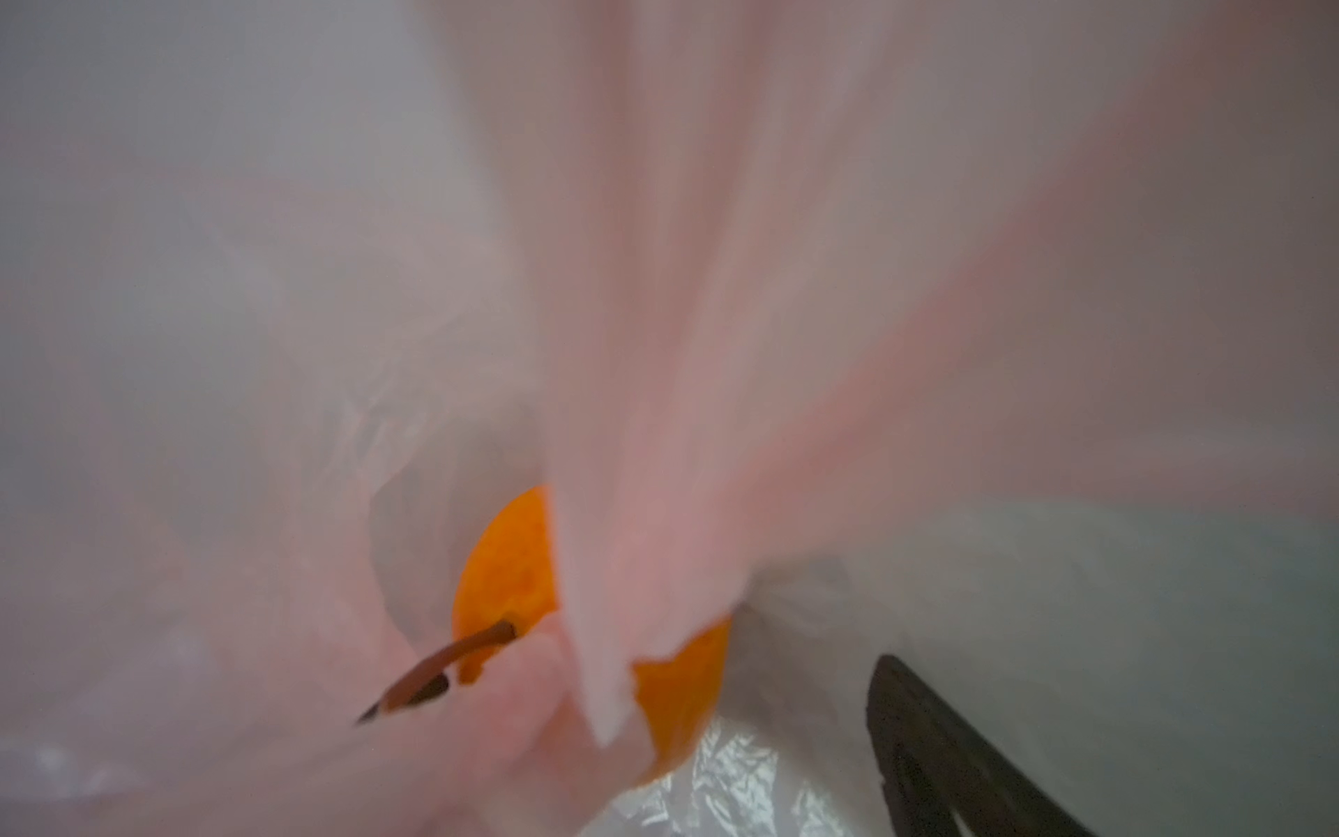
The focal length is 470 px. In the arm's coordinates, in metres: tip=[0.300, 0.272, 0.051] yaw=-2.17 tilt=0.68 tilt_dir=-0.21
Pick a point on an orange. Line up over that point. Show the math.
Orange: at (504, 588)
Spot straight below the gripper: (668, 663)
Error right in the image ≈ -0.037 m
Error up in the image ≈ 0.015 m
Image right, in the arm's axes = (cos(yaw), sin(yaw)) = (cos(-2.17), sin(-2.17)) = (-0.564, -0.826)
Image up, in the arm's axes = (-sin(yaw), cos(yaw)) = (0.826, -0.564)
Move = error right × image right + error up × image up = -0.037 × (-0.564, -0.826) + 0.015 × (0.826, -0.564) = (0.033, 0.022) m
Target = tip + move = (0.300, 0.272) + (0.033, 0.022) = (0.333, 0.294) m
Length of the move = √(0.033² + 0.022²) = 0.040 m
Already lined up (within 0.02 m)? 0.040 ≥ 0.02, so no
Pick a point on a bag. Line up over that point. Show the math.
Bag: at (834, 271)
Spot straight below the gripper: (668, 663)
Error right in the image ≈ 0.043 m
Error up in the image ≈ 0.096 m
Image right, in the arm's axes = (cos(yaw), sin(yaw)) = (cos(-2.17), sin(-2.17)) = (-0.564, -0.826)
Image up, in the arm's axes = (-sin(yaw), cos(yaw)) = (0.826, -0.564)
Move = error right × image right + error up × image up = 0.043 × (-0.564, -0.826) + 0.096 × (0.826, -0.564) = (0.055, -0.090) m
Target = tip + move = (0.300, 0.272) + (0.055, -0.090) = (0.355, 0.182) m
Length of the move = √(0.055² + (-0.090)²) = 0.105 m
Already lined up (within 0.02 m)? 0.105 ≥ 0.02, so no
